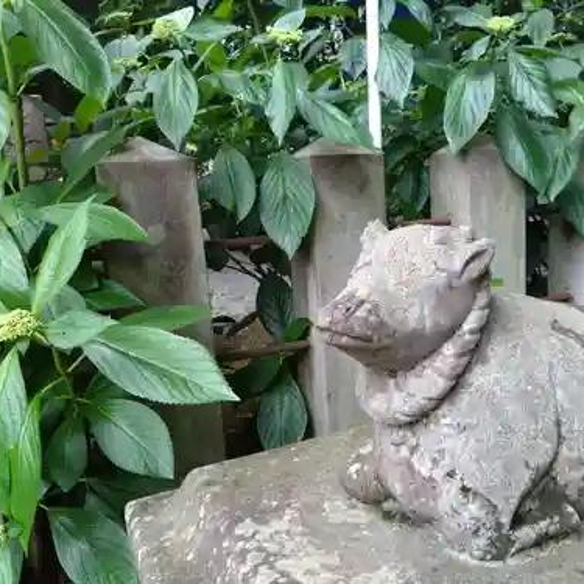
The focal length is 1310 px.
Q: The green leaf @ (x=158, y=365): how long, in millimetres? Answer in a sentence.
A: In the real world, the longest dimension of the green leaf @ (x=158, y=365) is about 157 millimetres.
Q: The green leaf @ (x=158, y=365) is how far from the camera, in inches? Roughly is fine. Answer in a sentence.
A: The range from the camera to the green leaf @ (x=158, y=365) is 51 inches.
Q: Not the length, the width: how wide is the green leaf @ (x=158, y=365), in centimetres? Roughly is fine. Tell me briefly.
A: The width of the green leaf @ (x=158, y=365) is 7 centimetres.
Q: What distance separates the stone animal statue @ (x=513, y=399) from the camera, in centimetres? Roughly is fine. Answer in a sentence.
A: The stone animal statue @ (x=513, y=399) is at a depth of 117 centimetres.
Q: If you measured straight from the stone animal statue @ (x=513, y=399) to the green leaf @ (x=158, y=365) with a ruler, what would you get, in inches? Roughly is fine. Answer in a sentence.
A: A string stretched from the stone animal statue @ (x=513, y=399) to the green leaf @ (x=158, y=365) would measure 14 inches.
